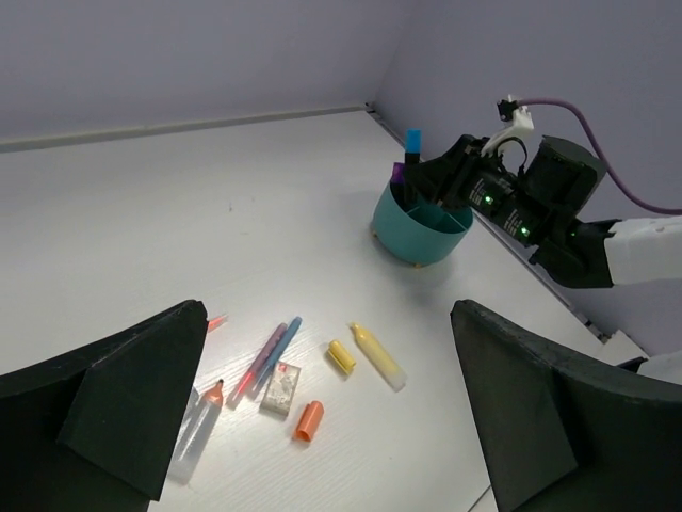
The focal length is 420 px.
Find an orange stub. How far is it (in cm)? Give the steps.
Pixel: (313, 413)
Edge pixels: (301, 439), (318, 401)
Size in pixels = sqrt((318 - 301)^2 + (439 - 401)^2) = 42 px
Real size ≈ 4.2 cm
Depth = focal length * real size / size in pixels = 420 * 4.2 / 42 = 42.0 cm
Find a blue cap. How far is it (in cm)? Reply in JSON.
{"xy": [412, 141], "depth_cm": 58.9}
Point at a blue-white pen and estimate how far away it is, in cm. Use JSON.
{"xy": [290, 333], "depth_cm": 51.5}
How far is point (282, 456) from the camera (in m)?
0.429
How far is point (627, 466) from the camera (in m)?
0.060
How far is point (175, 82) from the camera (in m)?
0.679
